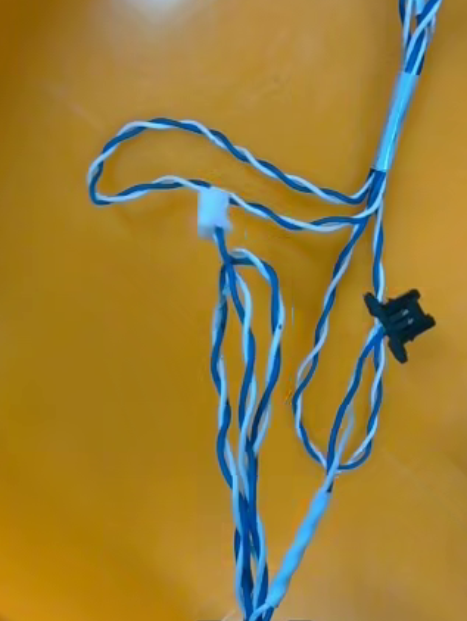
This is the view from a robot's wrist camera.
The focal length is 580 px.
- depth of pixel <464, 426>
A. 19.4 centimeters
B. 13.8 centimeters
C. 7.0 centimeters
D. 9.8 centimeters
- B
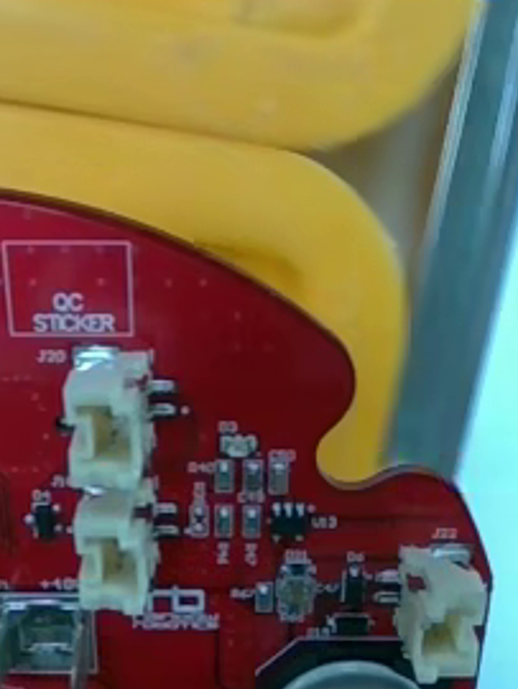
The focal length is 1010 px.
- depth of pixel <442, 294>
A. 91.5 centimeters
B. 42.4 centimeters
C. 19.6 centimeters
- C
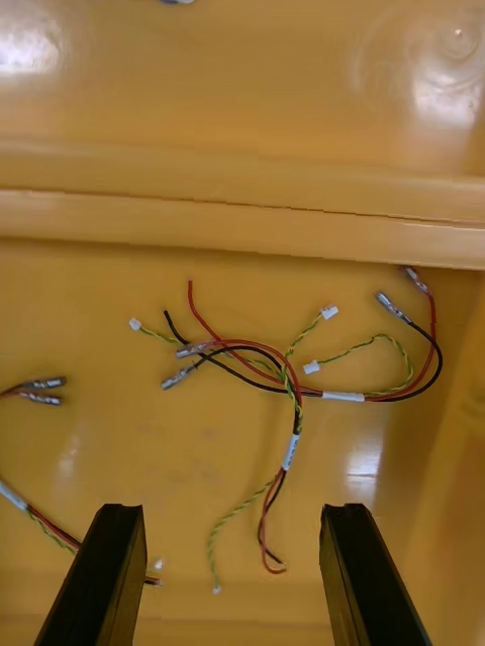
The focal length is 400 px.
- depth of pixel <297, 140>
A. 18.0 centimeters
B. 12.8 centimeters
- A
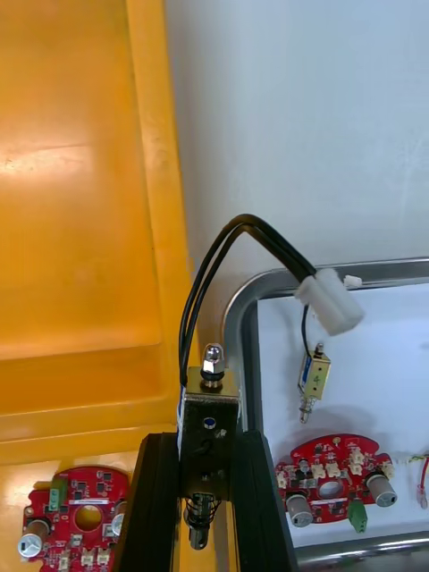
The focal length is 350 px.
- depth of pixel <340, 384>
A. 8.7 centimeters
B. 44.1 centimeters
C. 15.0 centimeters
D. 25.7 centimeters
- D
